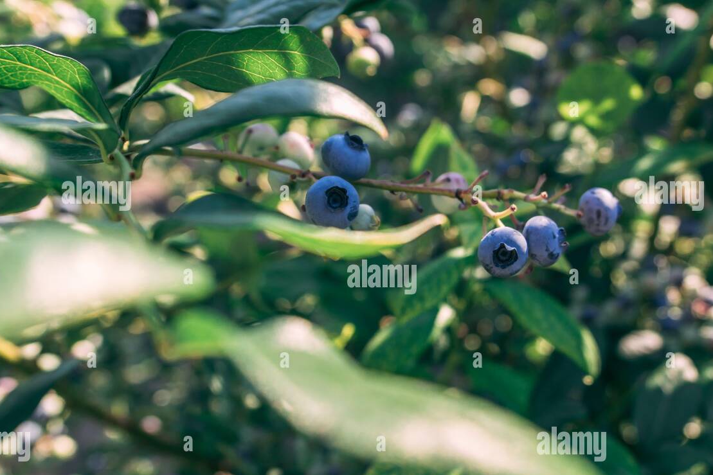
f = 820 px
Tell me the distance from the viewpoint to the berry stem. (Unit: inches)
8.7
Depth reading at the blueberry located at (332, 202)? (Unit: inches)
8.2
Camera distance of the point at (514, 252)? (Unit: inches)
8.3
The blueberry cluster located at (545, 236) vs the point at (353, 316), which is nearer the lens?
blueberry cluster located at (545, 236)
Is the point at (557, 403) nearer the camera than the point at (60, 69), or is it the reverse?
point at (60, 69)
